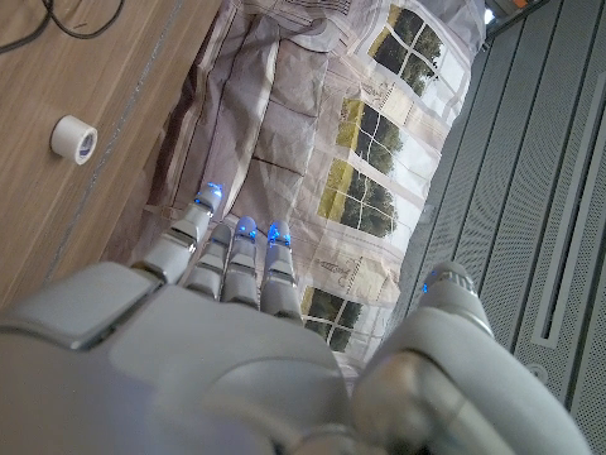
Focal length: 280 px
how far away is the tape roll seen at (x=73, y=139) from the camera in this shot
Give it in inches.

10.5

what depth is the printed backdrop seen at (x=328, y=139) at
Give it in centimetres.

80.1

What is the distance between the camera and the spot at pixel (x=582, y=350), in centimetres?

113.5

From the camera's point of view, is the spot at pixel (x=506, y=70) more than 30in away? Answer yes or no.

yes

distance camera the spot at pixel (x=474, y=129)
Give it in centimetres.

206.1

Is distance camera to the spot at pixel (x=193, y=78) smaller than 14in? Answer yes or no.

no

